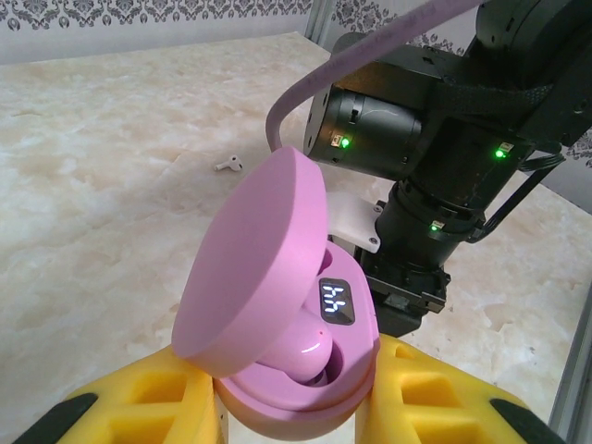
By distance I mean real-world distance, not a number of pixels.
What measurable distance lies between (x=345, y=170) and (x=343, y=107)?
1.028 ft

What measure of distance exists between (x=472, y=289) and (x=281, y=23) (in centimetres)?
67.6

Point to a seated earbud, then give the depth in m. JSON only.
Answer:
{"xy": [310, 356], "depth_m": 0.073}

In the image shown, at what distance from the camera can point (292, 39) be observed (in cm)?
78.9

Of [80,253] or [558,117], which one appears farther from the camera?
[80,253]

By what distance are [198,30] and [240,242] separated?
2.283ft

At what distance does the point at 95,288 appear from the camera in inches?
11.50

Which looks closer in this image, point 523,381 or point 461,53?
point 523,381

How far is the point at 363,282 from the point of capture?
0.098 meters

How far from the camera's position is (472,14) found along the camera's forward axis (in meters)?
0.652

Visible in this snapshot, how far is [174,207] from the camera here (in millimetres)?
372

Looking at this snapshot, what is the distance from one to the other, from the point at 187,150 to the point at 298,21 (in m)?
0.551

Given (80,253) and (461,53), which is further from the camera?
(461,53)

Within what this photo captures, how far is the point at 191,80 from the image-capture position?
55.5 cm

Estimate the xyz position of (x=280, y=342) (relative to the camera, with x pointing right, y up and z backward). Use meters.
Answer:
(-0.002, -0.023, -0.072)

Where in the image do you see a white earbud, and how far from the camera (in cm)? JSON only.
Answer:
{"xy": [229, 163], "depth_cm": 42.6}

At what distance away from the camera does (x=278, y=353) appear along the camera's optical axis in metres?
0.072

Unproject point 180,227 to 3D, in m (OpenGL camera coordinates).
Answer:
(-0.107, -0.002, -0.357)

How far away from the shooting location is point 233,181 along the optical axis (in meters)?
0.421
